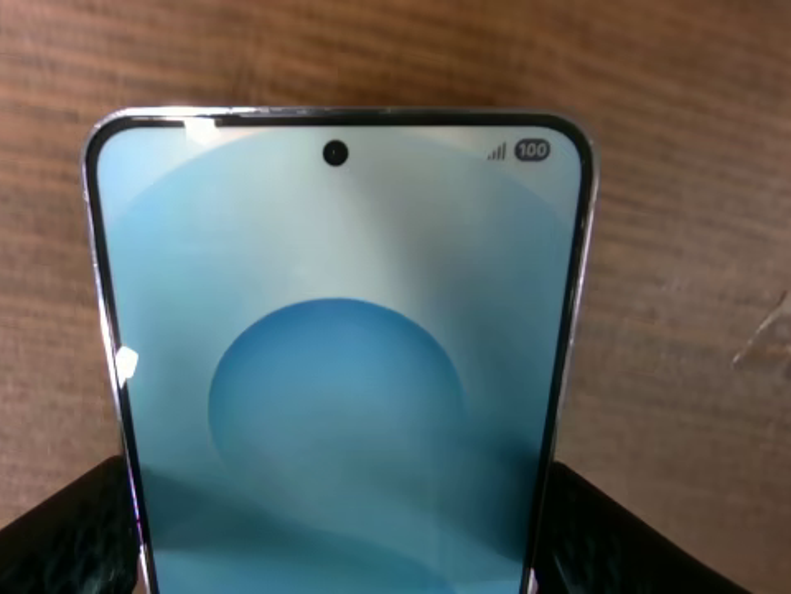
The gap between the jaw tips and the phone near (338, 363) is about 3 cm.
